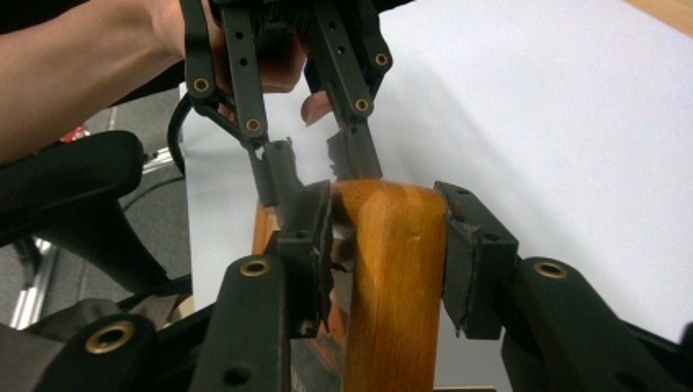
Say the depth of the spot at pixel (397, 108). Estimated at 0.353 meters.
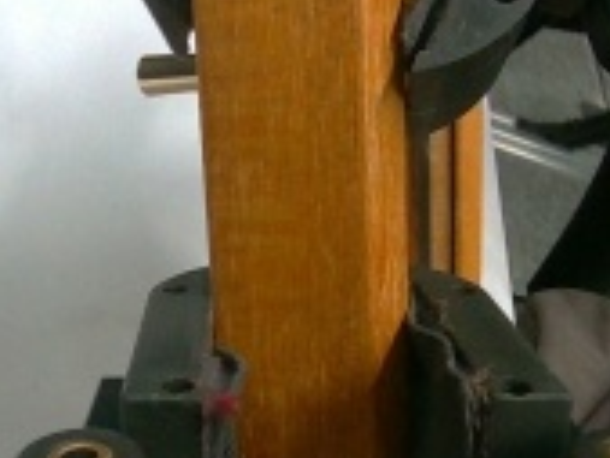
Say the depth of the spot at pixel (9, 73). Estimated at 0.292 meters.
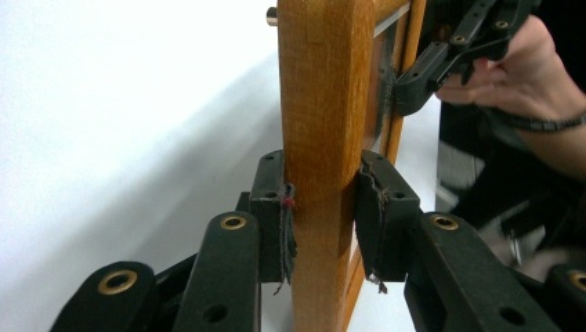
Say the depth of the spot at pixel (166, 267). Estimated at 0.172 meters.
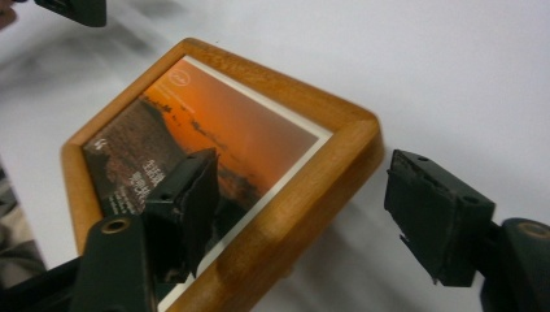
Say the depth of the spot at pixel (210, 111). Estimated at 0.154 meters.
